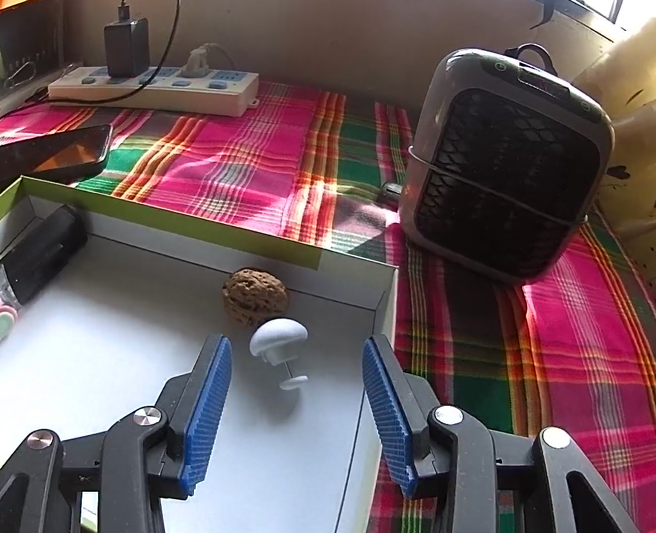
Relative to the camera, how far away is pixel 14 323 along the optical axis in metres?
0.146

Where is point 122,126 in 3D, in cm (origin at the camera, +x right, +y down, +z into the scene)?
(-19.7, -13.5, 30.2)

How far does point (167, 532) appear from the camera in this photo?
4.18 inches

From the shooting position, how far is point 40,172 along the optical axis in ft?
0.722

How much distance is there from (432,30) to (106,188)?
15.55 inches

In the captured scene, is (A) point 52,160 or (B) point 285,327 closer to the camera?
(B) point 285,327

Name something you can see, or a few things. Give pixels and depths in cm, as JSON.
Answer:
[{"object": "tray", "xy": [272, 480], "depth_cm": 13.1}, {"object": "white knob", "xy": [278, 343], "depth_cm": 15.4}, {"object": "brown walnut", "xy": [256, 296], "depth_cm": 16.1}]

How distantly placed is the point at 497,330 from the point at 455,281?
0.138ft

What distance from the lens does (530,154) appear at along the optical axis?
0.172m

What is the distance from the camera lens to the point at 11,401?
11.9 cm

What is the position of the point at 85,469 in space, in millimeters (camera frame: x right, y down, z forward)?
(-51, 45, 59)

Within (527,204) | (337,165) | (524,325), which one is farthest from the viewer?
(337,165)

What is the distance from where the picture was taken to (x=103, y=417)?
13.1 cm

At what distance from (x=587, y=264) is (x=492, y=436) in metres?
0.284

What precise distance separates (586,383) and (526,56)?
0.379 metres

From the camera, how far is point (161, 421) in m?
0.073

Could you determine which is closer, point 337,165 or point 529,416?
point 529,416

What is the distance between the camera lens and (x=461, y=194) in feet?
0.657
